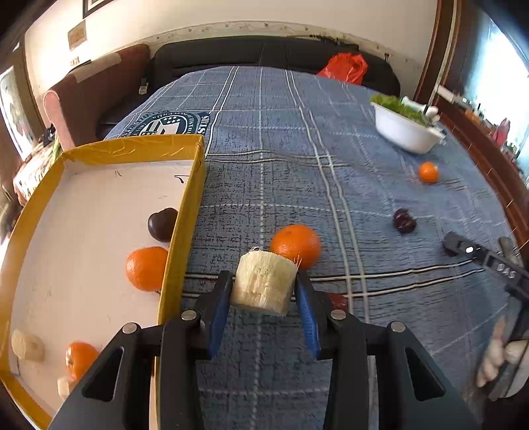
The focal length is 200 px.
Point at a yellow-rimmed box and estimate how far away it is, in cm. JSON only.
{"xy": [185, 211], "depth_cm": 13.8}
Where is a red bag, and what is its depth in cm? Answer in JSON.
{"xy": [345, 67], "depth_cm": 73.2}
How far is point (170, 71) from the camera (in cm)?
103.7
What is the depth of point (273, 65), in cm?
104.3
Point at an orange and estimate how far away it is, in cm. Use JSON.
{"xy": [295, 245], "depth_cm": 13.5}
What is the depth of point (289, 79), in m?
0.439
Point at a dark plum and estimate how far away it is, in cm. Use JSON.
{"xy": [162, 223], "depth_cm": 14.5}
